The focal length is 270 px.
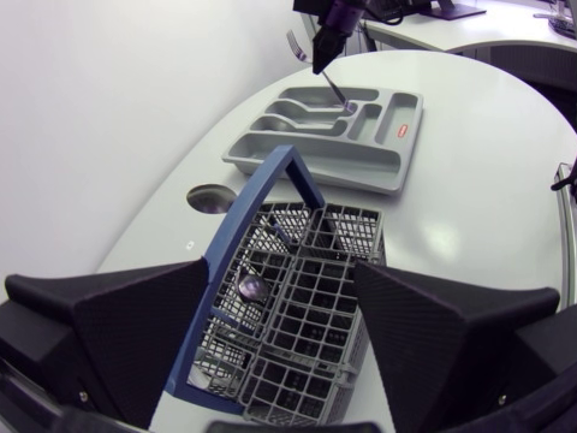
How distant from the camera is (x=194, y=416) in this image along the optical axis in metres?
0.291

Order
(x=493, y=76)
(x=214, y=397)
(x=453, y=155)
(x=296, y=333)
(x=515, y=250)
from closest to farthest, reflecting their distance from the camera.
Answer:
(x=214, y=397)
(x=296, y=333)
(x=515, y=250)
(x=453, y=155)
(x=493, y=76)

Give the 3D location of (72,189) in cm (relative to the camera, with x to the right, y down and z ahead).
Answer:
(-51.5, -5.3, 49.8)

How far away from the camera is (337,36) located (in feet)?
1.087

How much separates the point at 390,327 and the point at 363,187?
35.0 cm

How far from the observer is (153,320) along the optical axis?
0.214 feet

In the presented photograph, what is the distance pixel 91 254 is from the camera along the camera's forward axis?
566mm

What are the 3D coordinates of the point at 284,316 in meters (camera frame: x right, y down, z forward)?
(-0.004, 0.087, 0.224)

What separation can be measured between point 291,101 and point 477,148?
42.9 centimetres

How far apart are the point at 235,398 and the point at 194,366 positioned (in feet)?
0.201

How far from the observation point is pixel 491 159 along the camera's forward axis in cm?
37.0

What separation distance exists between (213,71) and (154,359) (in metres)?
0.877

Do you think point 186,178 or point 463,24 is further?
point 463,24

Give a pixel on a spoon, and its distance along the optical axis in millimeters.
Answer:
(250,289), 227 millimeters

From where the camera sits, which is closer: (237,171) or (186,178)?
(237,171)

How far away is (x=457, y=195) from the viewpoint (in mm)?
361

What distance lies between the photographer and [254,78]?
0.908 meters

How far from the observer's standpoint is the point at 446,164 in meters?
0.403
